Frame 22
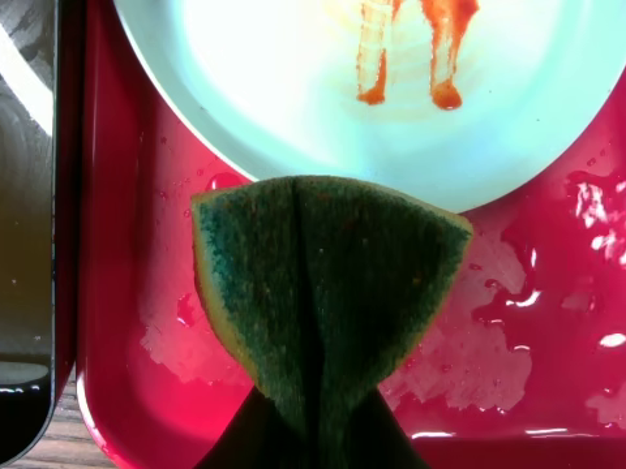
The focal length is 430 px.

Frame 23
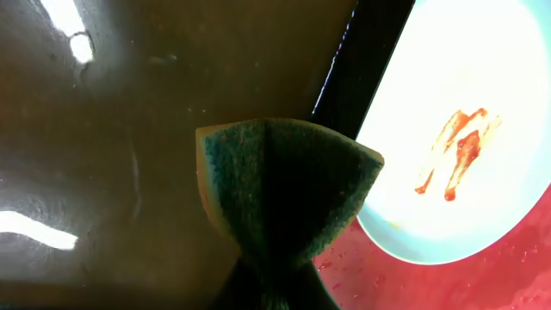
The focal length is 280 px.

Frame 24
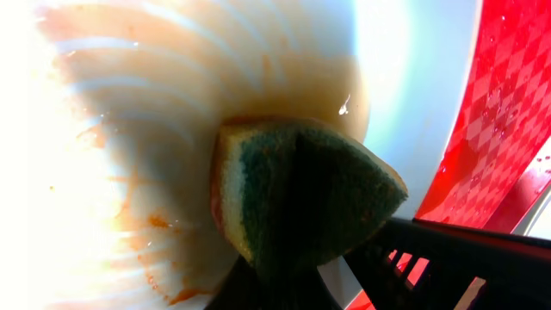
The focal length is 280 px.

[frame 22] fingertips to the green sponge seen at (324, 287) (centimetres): 3.6
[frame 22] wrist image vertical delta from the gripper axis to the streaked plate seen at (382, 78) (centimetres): up 5.5
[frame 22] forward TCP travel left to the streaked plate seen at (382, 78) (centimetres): 9.6
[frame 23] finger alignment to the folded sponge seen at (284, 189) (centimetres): right 0.3, then up 3.1
